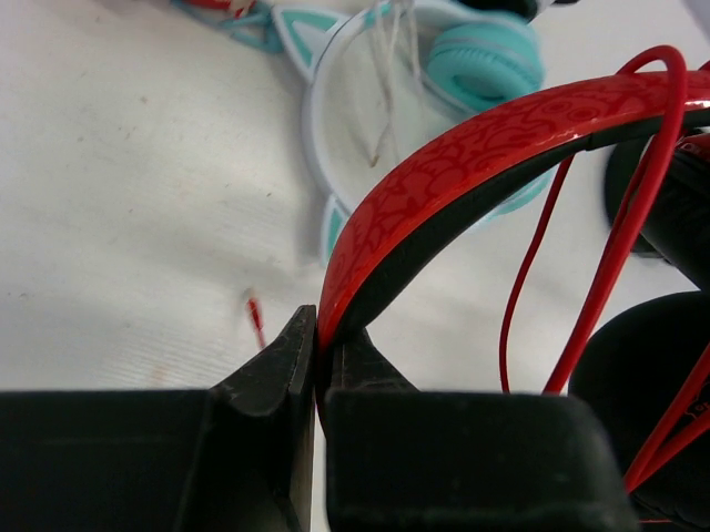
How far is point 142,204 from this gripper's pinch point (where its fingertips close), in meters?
0.18

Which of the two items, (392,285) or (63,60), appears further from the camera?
(63,60)

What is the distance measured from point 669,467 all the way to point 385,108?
0.29m

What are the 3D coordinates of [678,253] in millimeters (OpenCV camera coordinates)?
(90, -5, 117)

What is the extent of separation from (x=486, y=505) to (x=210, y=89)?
299mm

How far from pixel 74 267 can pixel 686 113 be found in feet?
0.92

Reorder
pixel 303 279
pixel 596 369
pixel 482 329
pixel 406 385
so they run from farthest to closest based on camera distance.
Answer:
pixel 482 329
pixel 303 279
pixel 596 369
pixel 406 385

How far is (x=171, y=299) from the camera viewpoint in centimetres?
27.6

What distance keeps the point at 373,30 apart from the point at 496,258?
0.23 m

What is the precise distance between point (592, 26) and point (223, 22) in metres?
0.40

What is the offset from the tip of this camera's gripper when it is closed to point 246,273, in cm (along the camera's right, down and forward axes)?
(-6.3, -1.5, 14.9)

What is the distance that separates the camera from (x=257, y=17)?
0.28m

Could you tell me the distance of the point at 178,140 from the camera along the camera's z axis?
0.27 meters

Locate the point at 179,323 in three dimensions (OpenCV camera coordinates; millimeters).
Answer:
(-108, 34, 279)

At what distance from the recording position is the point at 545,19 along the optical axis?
424mm

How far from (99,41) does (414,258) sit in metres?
0.25

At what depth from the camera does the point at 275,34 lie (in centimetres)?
28.8

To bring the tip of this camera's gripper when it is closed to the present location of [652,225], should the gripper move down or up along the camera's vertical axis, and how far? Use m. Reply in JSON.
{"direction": "up", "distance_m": 0.030}

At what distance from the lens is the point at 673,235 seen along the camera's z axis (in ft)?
0.38

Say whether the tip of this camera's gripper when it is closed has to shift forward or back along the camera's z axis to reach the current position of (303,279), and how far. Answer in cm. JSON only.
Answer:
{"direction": "forward", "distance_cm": 17.0}

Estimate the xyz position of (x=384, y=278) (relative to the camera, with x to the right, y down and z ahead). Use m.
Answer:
(0.009, 0.002, 0.103)

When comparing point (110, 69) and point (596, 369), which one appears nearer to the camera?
point (596, 369)

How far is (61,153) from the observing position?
0.798 ft

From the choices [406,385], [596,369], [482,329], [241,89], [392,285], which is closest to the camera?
[406,385]

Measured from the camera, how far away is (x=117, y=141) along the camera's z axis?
256 mm

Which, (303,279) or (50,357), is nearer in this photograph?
(50,357)

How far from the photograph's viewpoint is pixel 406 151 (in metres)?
0.35
